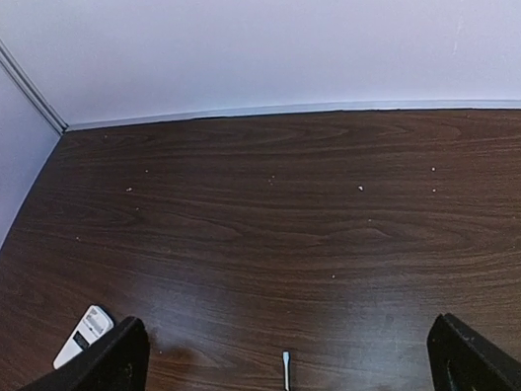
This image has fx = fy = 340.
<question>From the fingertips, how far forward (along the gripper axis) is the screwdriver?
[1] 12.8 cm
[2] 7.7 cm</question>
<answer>1</answer>
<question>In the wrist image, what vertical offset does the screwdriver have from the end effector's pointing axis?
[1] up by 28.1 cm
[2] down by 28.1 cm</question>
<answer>2</answer>
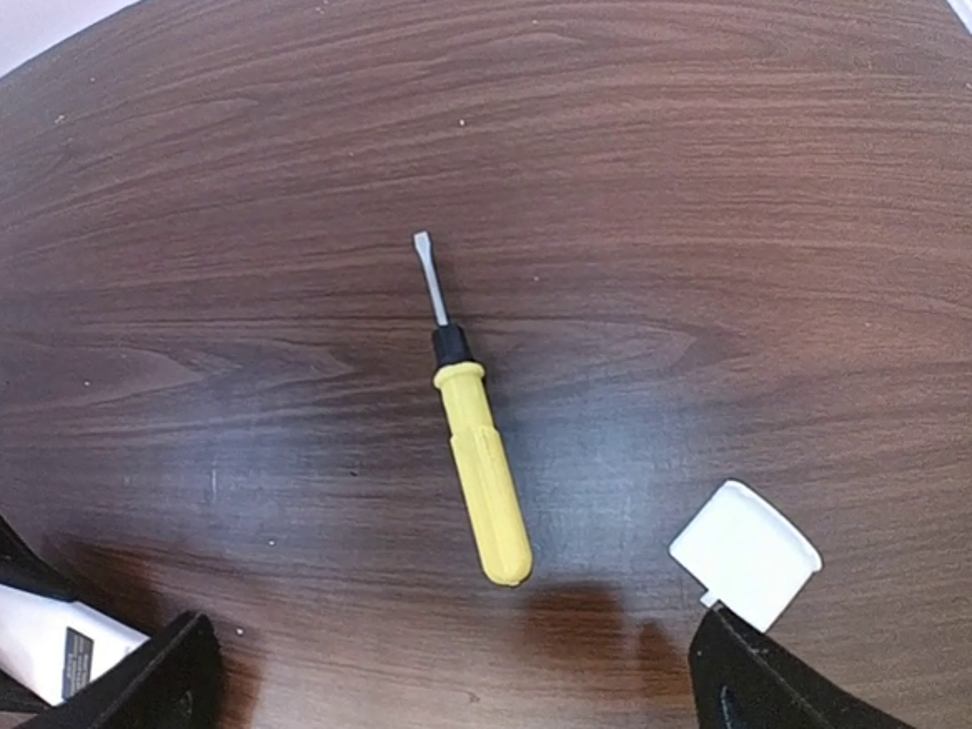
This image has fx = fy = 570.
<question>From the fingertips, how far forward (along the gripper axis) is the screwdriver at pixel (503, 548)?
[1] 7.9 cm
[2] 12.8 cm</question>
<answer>1</answer>
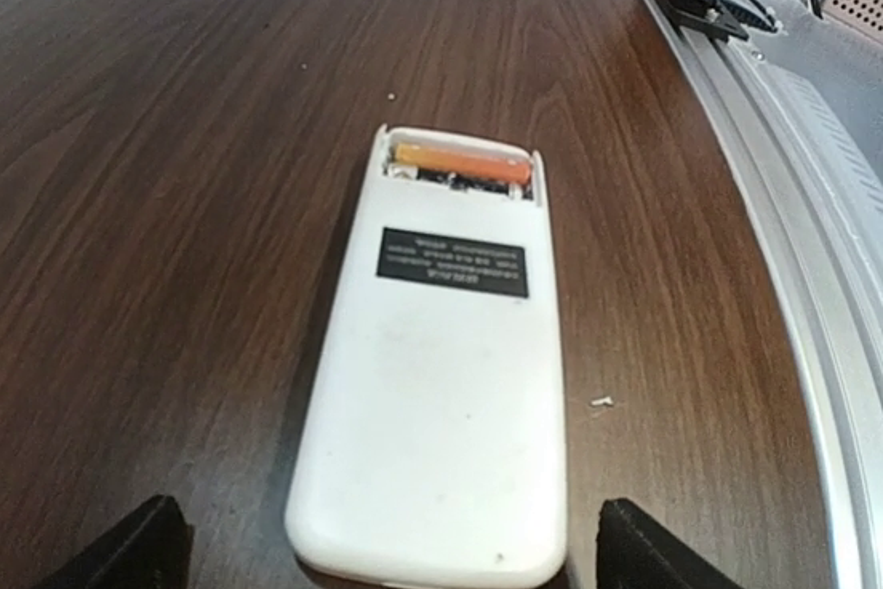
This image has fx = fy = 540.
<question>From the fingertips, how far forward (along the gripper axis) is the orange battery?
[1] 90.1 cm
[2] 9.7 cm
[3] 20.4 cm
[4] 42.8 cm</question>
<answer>2</answer>
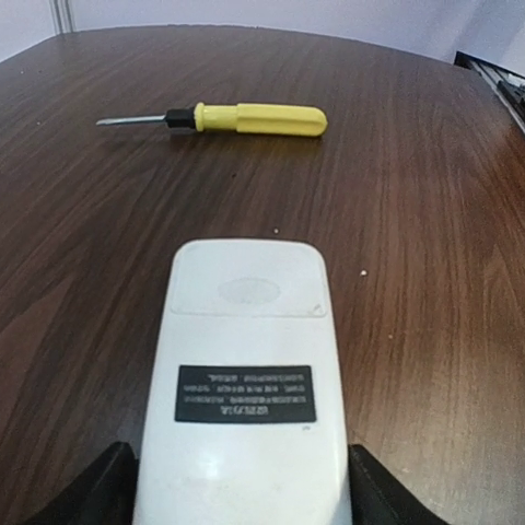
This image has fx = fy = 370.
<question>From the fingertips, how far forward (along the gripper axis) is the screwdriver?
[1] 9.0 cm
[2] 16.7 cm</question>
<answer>2</answer>
